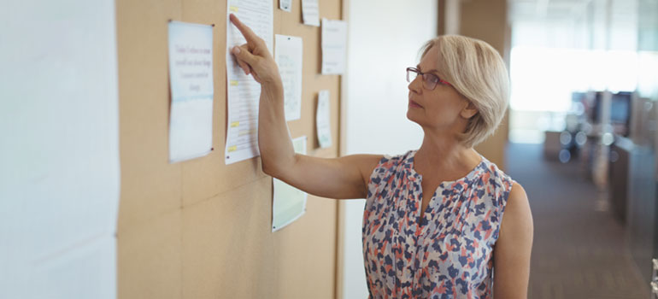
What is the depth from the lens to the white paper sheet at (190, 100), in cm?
123.4
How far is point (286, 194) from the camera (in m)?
1.835
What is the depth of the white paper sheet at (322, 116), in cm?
209.2
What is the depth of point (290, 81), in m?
1.780
